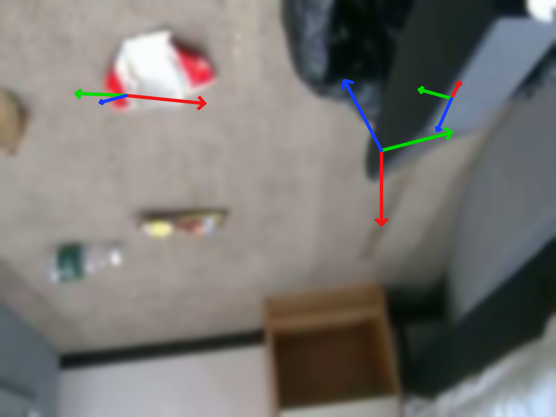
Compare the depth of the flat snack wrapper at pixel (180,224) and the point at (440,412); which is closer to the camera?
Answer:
flat snack wrapper at pixel (180,224)
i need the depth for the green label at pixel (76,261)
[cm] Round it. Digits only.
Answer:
104
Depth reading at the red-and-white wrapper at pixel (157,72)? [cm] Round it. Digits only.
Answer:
63
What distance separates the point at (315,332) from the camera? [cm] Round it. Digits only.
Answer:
167
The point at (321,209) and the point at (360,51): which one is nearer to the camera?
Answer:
point at (360,51)
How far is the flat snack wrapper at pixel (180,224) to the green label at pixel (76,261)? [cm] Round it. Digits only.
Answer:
27
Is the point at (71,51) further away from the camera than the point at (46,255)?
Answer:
no
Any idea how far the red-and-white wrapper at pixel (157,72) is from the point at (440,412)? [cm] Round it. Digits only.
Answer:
101
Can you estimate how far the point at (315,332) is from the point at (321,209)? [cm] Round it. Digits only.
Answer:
65
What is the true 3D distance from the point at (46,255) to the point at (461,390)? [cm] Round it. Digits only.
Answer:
102
